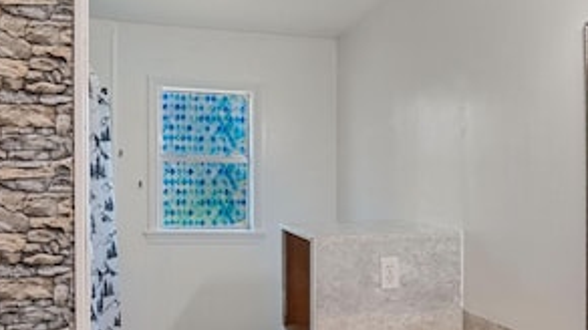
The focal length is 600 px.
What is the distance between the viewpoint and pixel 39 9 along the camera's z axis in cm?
191

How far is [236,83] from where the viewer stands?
3668 mm

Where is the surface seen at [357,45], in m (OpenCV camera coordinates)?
(0.36, -0.68, 3.46)

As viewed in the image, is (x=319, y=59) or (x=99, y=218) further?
(x=319, y=59)

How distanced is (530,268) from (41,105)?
63.0 inches

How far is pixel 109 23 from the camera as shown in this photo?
346cm

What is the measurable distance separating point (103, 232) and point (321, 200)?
4.66 ft

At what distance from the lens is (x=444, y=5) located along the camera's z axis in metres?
2.43

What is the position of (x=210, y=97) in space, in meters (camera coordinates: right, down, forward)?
(-0.51, -0.41, 3.70)

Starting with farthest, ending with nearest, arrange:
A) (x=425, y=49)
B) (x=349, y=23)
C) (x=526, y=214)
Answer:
(x=349, y=23) → (x=425, y=49) → (x=526, y=214)

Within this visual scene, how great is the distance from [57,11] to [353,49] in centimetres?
195

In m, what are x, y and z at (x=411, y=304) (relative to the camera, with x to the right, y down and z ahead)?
(0.43, 0.52, 2.18)

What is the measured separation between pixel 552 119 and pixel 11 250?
1676 millimetres

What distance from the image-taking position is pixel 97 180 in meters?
2.84

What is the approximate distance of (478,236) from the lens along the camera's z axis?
2.11m

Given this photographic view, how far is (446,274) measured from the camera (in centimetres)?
220

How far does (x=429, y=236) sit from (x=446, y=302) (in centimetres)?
25

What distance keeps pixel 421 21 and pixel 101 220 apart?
1735mm

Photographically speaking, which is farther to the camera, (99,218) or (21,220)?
(99,218)

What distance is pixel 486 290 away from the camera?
2.05 metres

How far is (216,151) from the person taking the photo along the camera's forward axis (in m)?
3.71

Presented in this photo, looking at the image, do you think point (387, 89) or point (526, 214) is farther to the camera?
point (387, 89)

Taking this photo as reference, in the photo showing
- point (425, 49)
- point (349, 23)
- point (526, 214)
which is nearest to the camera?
point (526, 214)
